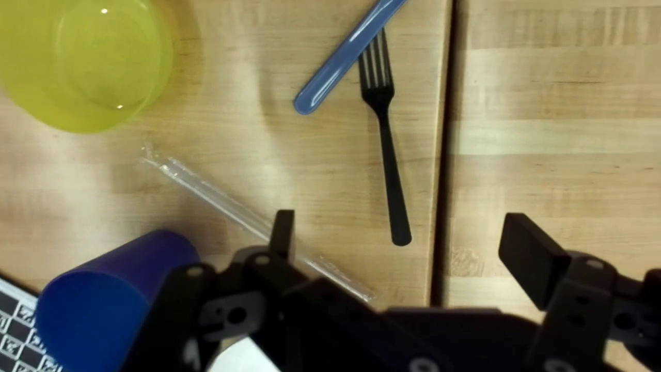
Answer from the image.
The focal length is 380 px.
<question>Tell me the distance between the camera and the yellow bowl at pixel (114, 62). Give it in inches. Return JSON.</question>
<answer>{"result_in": 11.6}</answer>
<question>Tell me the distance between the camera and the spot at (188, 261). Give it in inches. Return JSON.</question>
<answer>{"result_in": 12.1}</answer>
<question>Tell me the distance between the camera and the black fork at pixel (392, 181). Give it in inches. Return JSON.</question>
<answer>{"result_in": 11.1}</answer>
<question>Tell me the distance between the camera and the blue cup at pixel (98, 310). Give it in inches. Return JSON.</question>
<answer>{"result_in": 11.4}</answer>
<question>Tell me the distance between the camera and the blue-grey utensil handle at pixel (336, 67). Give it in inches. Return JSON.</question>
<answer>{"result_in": 11.2}</answer>
